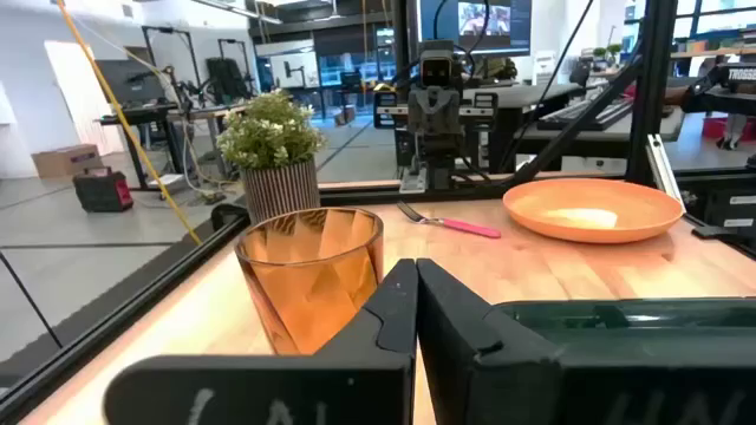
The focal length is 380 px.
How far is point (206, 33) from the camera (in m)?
5.06
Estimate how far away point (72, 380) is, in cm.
35.5
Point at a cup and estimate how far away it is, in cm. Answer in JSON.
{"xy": [310, 278], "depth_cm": 19.8}
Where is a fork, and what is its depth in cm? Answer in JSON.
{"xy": [449, 221], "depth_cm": 63.3}
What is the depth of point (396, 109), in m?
0.59
